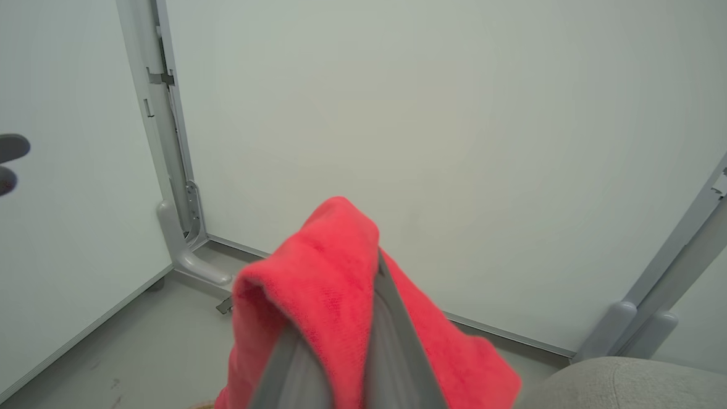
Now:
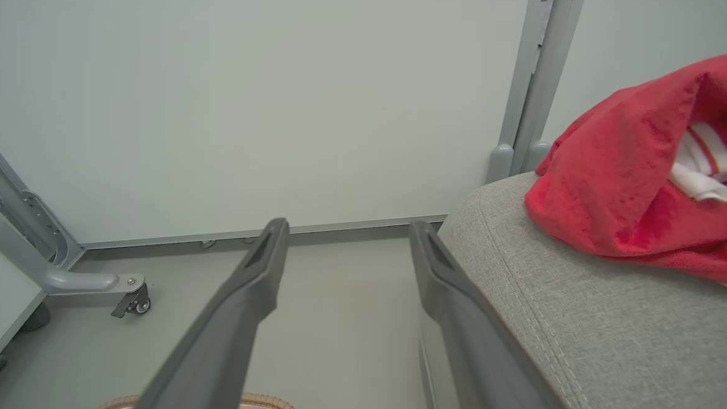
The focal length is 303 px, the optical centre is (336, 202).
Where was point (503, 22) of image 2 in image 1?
[670, 197]
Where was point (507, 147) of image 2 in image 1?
[631, 305]
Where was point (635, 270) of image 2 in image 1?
out of view
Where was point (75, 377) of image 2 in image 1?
[171, 348]
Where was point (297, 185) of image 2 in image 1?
[408, 260]
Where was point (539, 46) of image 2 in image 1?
[699, 227]
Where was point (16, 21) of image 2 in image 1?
[251, 68]
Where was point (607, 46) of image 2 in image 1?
out of view
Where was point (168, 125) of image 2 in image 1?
[325, 176]
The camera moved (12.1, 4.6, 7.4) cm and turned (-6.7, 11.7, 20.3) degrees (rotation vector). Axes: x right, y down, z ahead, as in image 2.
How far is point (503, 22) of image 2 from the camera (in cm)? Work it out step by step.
In image 1: (670, 197)
Lens distortion: too large to triangulate
Depth ≈ 44.3 cm
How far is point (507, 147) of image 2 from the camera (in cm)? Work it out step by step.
In image 1: (631, 305)
Lens distortion: too large to triangulate
Depth ≈ 54.9 cm
